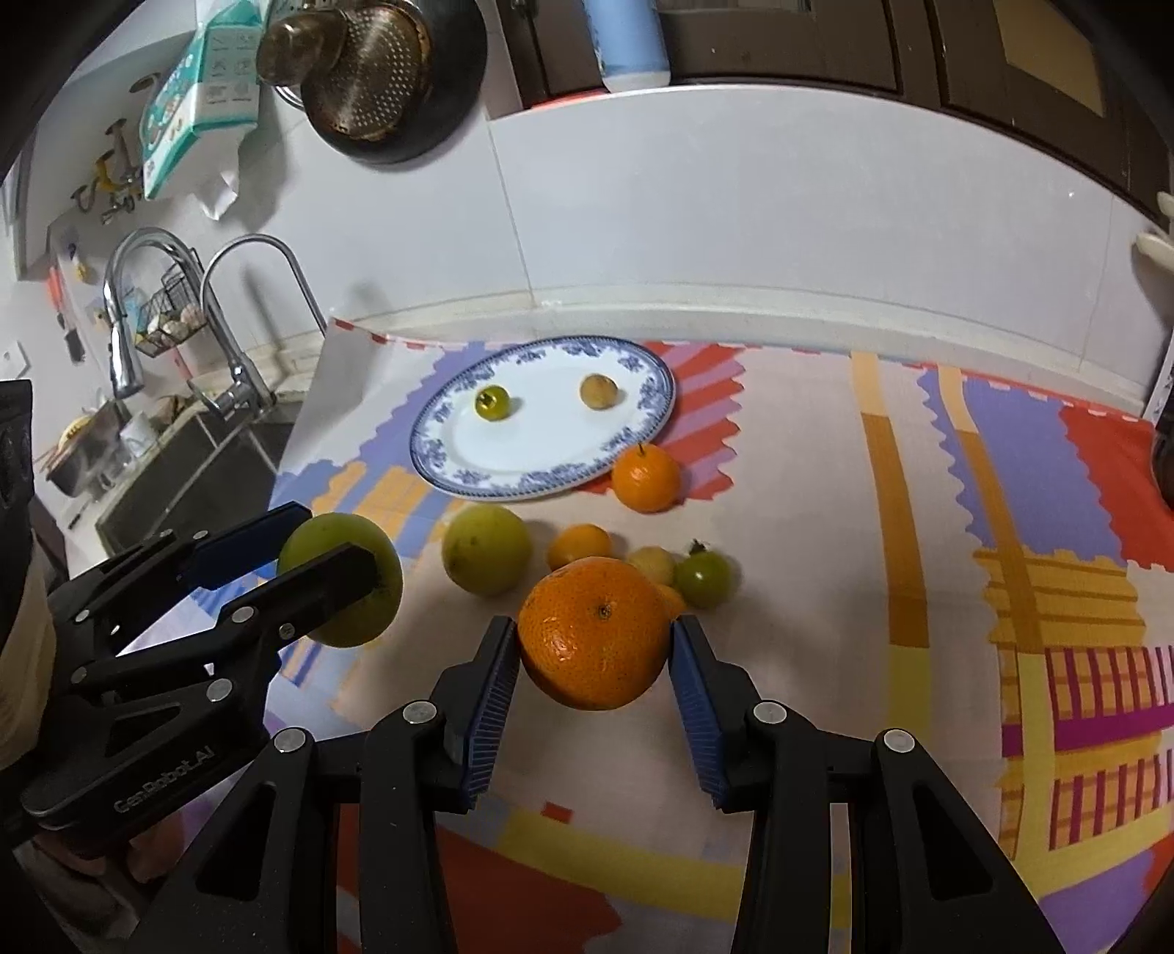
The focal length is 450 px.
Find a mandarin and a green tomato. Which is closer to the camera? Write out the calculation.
Mandarin: at (646, 477), depth ≈ 25.3 cm
Green tomato: at (704, 575), depth ≈ 20.8 cm
Comparison: 20.8 < 25.3
Answer: green tomato
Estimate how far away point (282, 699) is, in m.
0.213
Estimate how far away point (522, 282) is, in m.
0.418
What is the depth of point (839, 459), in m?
0.273
